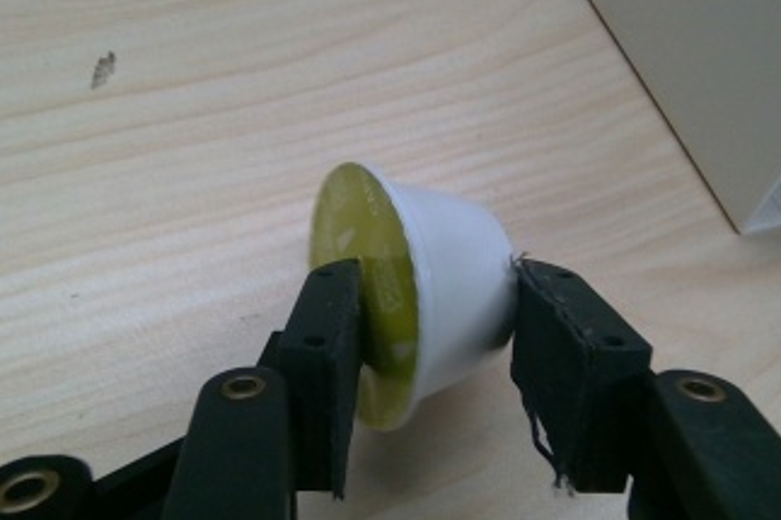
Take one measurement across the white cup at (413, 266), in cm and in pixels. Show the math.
Actual size ~ 3.8 cm
Edges: (386, 179), (450, 382)
Size in the image = sqrt((450 - 386)**2 + (382 - 179)**2) = 213 px
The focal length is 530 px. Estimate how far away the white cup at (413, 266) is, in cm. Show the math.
Distance from the camera = focal length * actual size / size in the image = 530 * 3.8 / 213 = 9.5 cm
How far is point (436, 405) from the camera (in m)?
0.12
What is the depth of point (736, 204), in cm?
14.8
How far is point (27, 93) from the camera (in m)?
0.16
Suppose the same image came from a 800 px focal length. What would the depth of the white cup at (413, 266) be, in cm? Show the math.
Distance from the camera = focal length * actual size / size in the image = 800 * 3.8 / 213 = 14.3 cm
